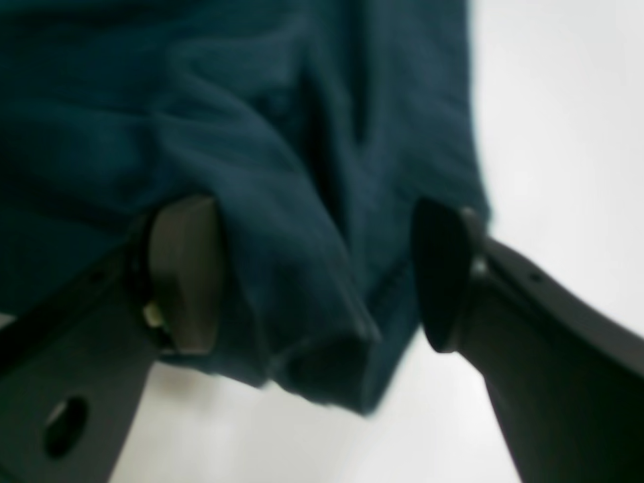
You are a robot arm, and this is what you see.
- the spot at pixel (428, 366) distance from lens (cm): 17.6
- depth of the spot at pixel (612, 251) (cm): 19.1
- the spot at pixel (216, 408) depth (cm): 16.3
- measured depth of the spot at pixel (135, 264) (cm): 7.9
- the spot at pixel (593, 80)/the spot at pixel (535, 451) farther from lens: spot at pixel (593, 80)
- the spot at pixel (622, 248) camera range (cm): 19.2
